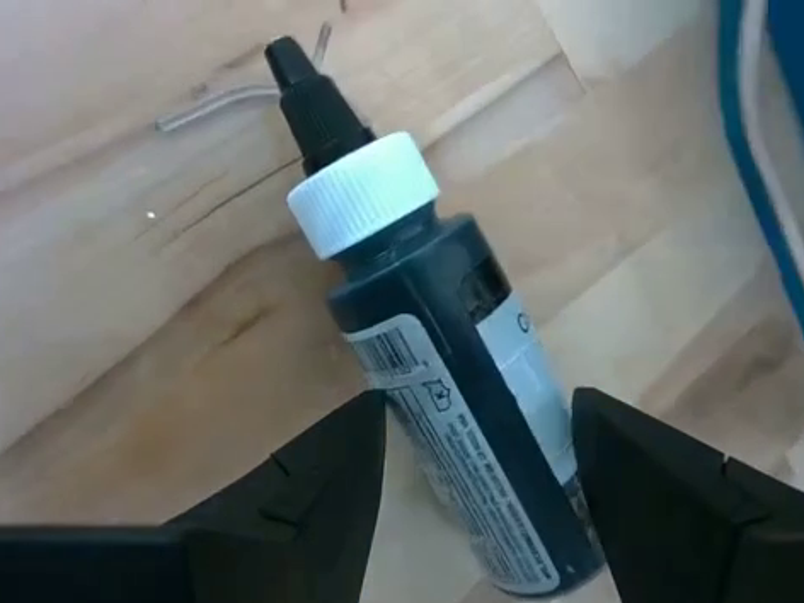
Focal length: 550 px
Range to the small dark bottle?
95 millimeters.

Give an estimate of the overall length of the white cap.
25 millimeters.

Any idea how wide the white cap is?
14 millimeters.

I want to know how far the black nozzle seen at (331,133) is from the white cap seen at (377,184).
16 millimeters.

